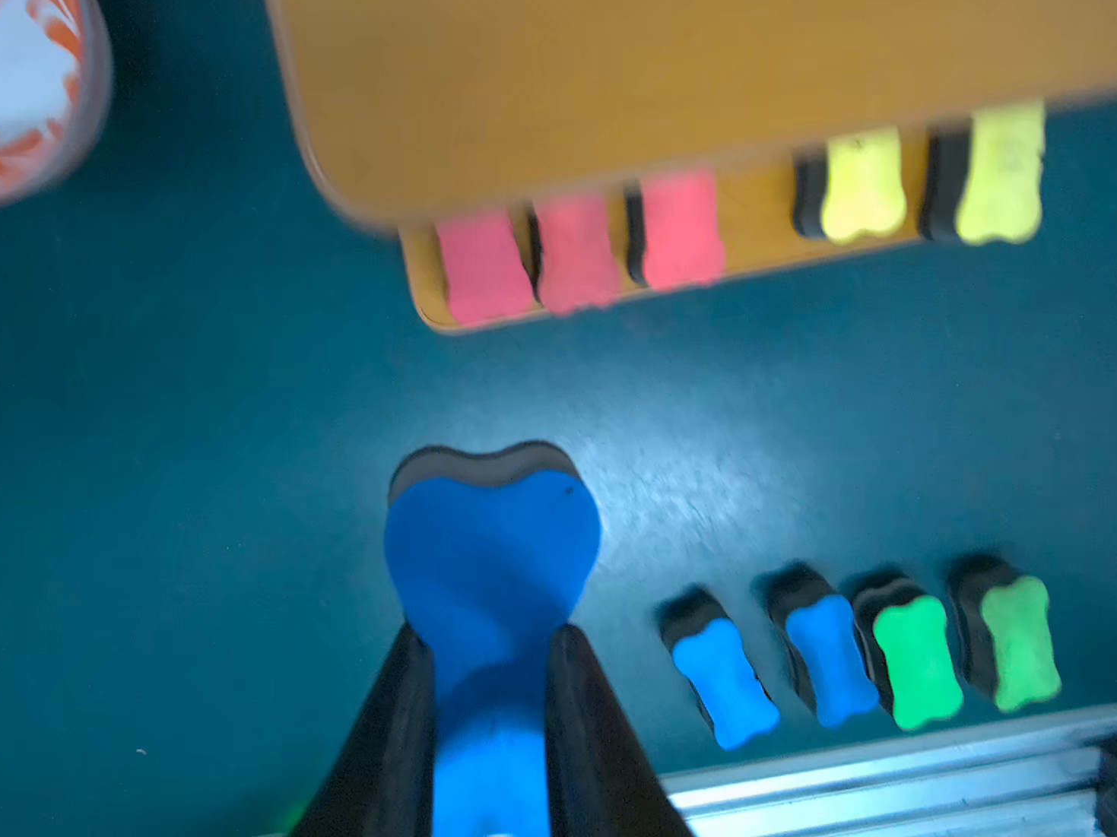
> How much is the width of the blue eraser at column 701, row 635? Report lengths in centimetres.
3.2
> Work out whether the blue eraser at column 701, row 635 or the red eraser at column 579, row 280 is the more distant one.
blue eraser
